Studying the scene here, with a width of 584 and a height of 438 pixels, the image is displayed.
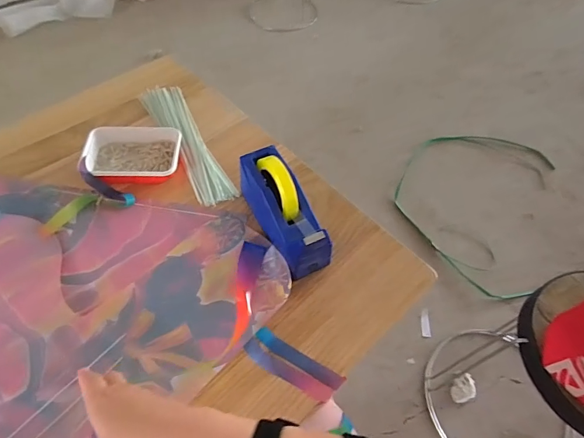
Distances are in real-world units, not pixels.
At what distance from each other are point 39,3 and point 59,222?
176.8 cm

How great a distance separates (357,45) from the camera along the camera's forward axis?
172.1 cm

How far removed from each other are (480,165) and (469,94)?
410 mm

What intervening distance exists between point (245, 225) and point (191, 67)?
1282mm

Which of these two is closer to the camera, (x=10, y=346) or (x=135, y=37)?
(x=10, y=346)

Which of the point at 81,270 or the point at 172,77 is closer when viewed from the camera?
the point at 81,270

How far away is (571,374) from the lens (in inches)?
23.15

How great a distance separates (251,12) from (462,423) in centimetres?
190.0

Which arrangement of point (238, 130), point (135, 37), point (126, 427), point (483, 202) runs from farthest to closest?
point (135, 37) > point (483, 202) > point (238, 130) > point (126, 427)

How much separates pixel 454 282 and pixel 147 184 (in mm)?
916

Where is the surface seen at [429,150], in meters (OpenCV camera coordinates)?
(0.464, -0.233, 1.368)

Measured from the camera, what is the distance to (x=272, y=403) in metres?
0.529

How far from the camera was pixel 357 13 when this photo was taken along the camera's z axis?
2.013 meters

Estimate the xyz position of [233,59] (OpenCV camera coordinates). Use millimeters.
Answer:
(-257, -700, 1749)

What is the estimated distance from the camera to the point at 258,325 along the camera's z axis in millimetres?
591

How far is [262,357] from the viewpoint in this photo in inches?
22.05

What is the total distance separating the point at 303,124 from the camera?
156.3 cm

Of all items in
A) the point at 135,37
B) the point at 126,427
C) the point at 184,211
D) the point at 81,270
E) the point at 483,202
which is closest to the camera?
the point at 126,427

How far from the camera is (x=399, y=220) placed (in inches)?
49.29

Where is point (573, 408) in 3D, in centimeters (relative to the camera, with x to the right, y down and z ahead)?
(41.3, 27.8, 60.1)

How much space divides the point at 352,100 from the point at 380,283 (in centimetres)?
108.0

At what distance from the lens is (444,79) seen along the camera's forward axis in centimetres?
158.1

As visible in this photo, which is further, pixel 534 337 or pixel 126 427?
pixel 534 337
